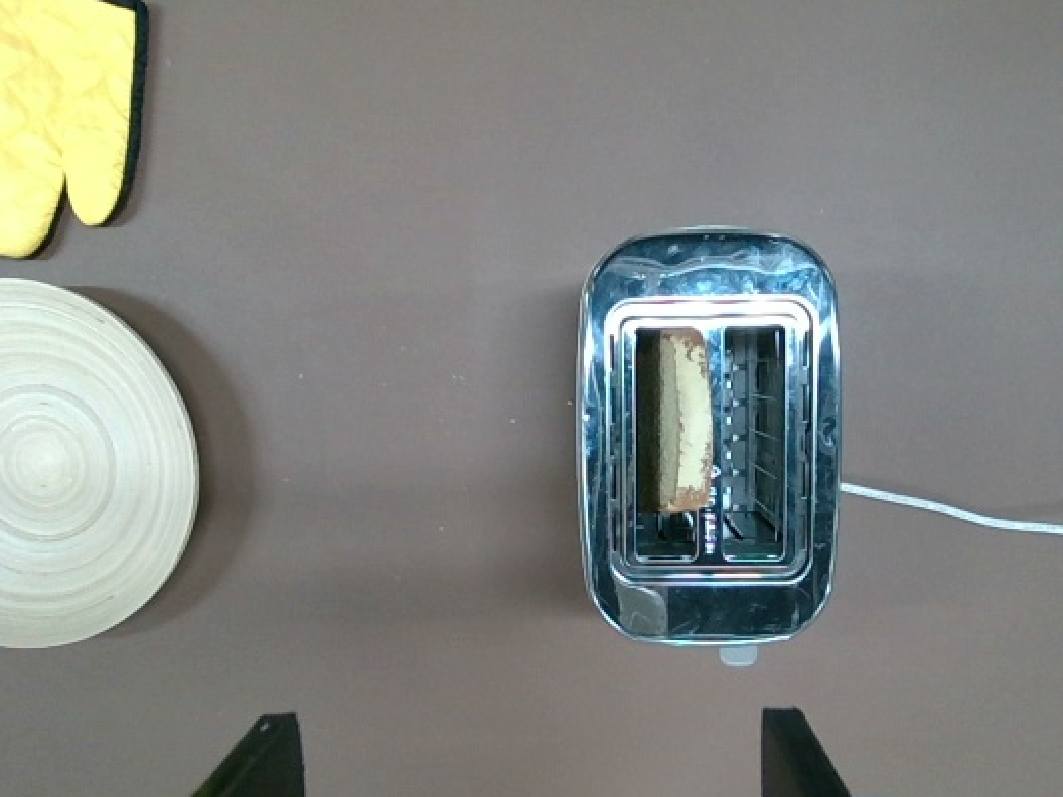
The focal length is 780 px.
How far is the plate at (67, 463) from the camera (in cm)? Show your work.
Actual size ≈ 29.1 cm
Edge pixels: (67, 290), (67, 643)
Size in pixels = 643 - 290 = 353 px
Distance from the camera = focal length × actual size / size in pixels = 780 × 29.1 / 353 = 64.3 cm
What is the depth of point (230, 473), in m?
0.663
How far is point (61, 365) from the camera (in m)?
0.636
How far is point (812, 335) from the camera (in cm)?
45.3
